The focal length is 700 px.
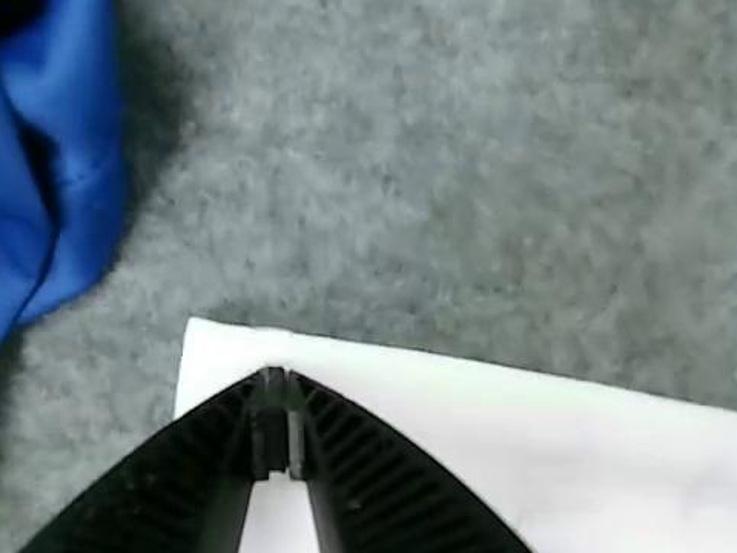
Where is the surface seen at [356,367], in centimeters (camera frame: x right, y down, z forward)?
(-0.2, 1.7, 13.2)

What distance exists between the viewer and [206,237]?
0.424ft

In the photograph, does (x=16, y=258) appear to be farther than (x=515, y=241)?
No

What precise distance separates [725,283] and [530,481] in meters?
0.054

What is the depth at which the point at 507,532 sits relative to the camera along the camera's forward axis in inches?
3.49

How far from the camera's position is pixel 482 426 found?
0.137m

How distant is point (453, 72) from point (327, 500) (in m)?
0.081

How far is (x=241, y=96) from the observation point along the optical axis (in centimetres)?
12.8

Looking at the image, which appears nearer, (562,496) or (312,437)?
(312,437)

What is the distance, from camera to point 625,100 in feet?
0.454

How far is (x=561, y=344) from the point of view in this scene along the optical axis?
142 mm

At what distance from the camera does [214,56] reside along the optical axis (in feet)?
0.415

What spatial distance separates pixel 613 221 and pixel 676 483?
0.174ft

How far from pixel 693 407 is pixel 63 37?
13.1cm

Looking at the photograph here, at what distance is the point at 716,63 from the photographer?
138mm

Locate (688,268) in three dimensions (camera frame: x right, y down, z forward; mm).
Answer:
(62, -2, 143)

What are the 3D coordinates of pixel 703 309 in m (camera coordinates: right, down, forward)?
(0.066, 0.006, 0.144)

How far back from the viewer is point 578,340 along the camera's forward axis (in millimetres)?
142

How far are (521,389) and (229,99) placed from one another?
0.255ft

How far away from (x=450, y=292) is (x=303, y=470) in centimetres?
4.6
